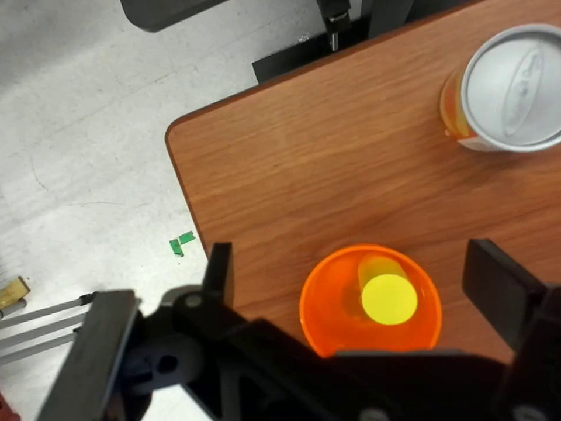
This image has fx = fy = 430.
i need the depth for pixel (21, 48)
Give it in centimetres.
About 110.2cm
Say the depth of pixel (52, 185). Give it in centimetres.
About 113.4cm
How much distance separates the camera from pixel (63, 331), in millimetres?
About 1108mm
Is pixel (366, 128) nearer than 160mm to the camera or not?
No
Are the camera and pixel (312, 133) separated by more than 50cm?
No
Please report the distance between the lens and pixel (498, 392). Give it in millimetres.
About 78mm
